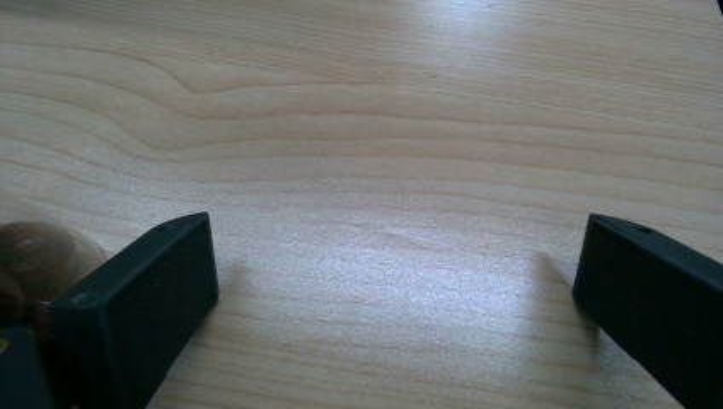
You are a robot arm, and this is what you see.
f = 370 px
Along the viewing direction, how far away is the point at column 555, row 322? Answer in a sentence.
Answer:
Its depth is about 94 millimeters.
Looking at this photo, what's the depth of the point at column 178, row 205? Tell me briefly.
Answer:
109 millimeters or so.
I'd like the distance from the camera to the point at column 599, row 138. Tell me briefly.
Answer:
Around 120 millimeters.
